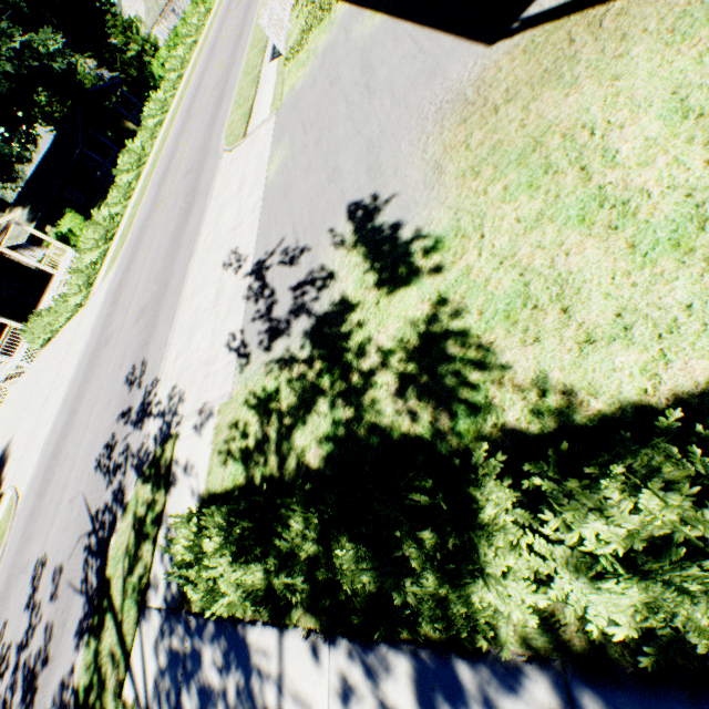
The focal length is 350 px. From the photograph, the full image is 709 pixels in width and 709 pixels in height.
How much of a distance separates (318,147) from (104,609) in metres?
10.7

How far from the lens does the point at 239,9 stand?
87.1ft

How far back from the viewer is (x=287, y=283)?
7109 millimetres

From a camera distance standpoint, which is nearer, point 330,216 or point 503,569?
point 503,569

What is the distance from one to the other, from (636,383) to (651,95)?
3.25m

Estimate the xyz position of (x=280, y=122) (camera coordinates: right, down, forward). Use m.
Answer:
(-2.30, -7.24, 11.05)

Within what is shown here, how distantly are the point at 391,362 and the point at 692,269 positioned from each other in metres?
3.01

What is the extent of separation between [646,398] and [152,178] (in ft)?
87.5

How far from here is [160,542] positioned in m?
6.29

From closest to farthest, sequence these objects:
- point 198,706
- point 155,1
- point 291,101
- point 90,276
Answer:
point 198,706 < point 291,101 < point 90,276 < point 155,1

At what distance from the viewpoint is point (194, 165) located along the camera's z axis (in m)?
16.4

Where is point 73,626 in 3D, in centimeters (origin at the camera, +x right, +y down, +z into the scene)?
(-578, 560, 730)

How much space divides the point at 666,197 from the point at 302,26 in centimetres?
1576

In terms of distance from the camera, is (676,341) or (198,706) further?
(198,706)

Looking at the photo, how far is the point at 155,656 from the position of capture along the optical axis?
206 inches

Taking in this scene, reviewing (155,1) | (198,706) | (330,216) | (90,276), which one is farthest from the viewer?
(155,1)

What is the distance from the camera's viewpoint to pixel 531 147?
455cm

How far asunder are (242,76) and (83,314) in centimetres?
1490

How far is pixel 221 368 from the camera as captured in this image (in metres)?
7.45

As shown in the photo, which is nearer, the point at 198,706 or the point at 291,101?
the point at 198,706

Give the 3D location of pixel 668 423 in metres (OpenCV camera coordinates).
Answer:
(2.18, 0.48, 2.46)

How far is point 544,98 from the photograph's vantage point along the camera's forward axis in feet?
15.5

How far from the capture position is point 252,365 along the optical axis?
6.79 meters
